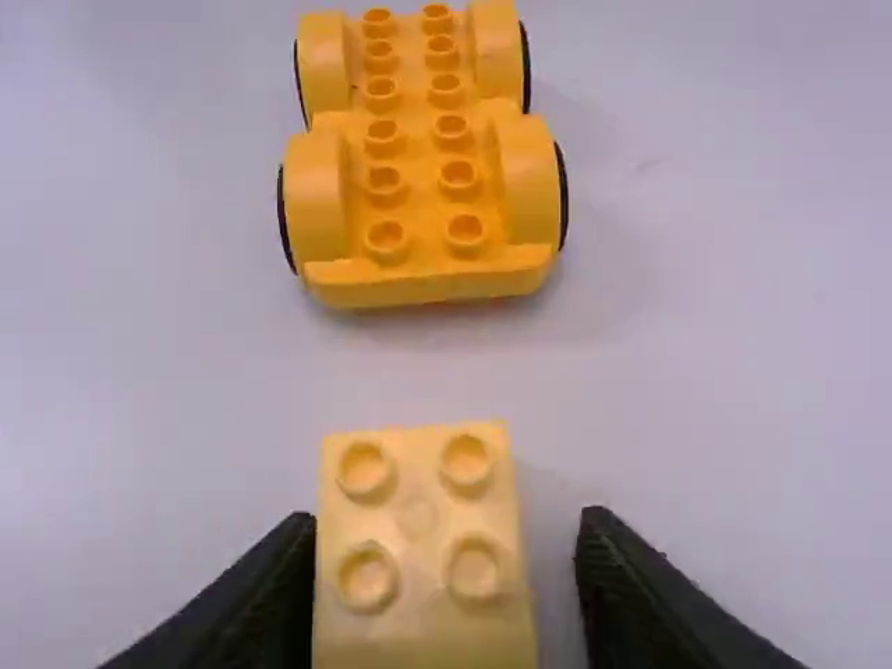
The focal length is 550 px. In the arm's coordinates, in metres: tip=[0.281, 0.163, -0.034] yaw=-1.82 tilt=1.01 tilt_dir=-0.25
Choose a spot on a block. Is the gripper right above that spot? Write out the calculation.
Block: at (418, 537)
Spot straight below the gripper: (451, 541)
Gap right in the image ≈ -0.005 m
Gap up in the image ≈ -0.003 m
Image right, in the arm's axes = (cos(yaw), sin(yaw)) = (cos(-1.82), sin(-1.82)) = (-0.247, -0.969)
Image up, in the arm's axes = (-sin(yaw), cos(yaw)) = (0.969, -0.247)
Move = gap right · image right + gap up · image up = -0.005 · (-0.247, -0.969) + (-0.003) · (0.969, -0.247) = (-0.002, 0.006) m
Goal = tip + move = (0.281, 0.163) + (-0.002, 0.006) = (0.279, 0.169) m
Length of the move = √((-0.002)² + 0.006²) = 0.006 m
Lined up (within 0.02 m)? 0.006 < 0.02, so yes
